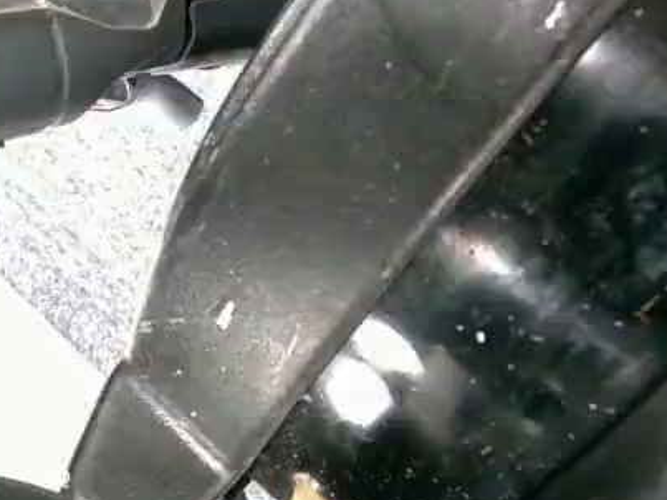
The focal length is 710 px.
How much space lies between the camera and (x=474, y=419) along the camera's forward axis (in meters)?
0.049

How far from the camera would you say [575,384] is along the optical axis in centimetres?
4.5

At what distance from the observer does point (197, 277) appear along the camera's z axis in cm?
5.2

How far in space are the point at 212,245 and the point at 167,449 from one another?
2.0 centimetres

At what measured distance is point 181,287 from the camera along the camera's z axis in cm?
5.3

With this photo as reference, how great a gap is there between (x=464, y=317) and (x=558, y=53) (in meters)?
0.017

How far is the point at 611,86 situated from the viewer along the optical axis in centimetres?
4.2

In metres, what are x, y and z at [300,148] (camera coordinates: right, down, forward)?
(-0.002, -0.007, 0.046)

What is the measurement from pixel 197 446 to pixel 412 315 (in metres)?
0.024

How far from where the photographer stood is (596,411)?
0.044m

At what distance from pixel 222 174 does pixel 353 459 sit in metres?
0.025

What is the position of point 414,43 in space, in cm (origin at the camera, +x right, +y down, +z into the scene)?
(0.5, -1.2, 4.3)

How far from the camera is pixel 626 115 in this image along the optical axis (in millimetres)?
42

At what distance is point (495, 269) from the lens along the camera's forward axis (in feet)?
0.149

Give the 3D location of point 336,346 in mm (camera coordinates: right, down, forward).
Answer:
(0, 7, 50)

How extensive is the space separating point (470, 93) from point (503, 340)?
0.052ft

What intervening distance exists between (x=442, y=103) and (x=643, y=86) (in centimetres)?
1.1

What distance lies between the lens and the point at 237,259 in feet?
0.163
